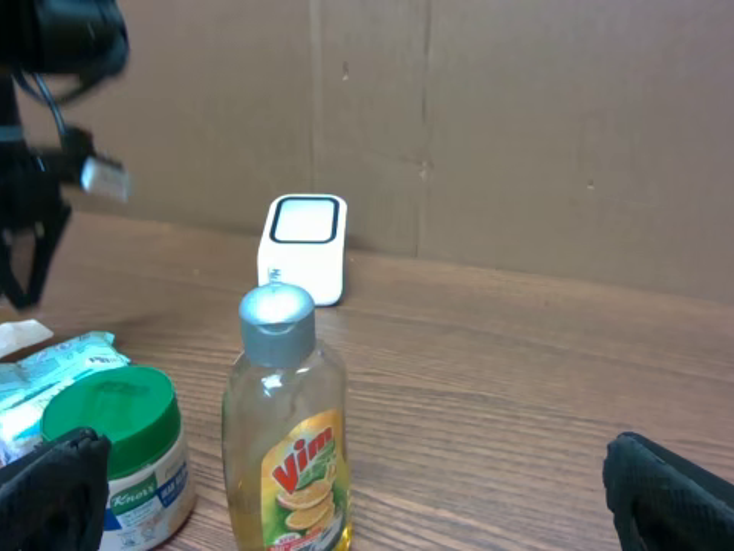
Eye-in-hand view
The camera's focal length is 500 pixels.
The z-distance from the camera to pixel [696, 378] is 42.1 centimeters.
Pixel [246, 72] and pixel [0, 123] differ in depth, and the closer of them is pixel [0, 123].
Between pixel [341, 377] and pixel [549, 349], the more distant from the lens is pixel [549, 349].
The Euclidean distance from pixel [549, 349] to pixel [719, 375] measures 14.1 centimeters.
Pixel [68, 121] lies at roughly 78.6 centimeters from the camera.
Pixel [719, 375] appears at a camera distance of 42.4 centimeters.
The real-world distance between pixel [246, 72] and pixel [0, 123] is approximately 38.5 centimeters.
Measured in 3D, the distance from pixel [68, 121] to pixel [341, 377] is 78.3 centimeters.
